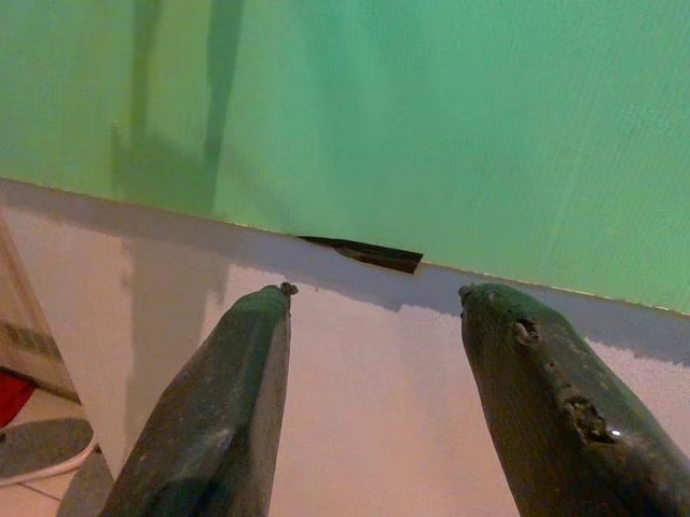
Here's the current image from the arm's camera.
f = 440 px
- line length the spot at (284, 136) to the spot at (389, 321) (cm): 14
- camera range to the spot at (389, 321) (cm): 29
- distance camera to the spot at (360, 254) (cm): 26
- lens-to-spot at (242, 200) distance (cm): 27
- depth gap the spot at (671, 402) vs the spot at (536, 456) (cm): 19
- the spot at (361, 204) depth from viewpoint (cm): 24
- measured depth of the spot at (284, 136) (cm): 23
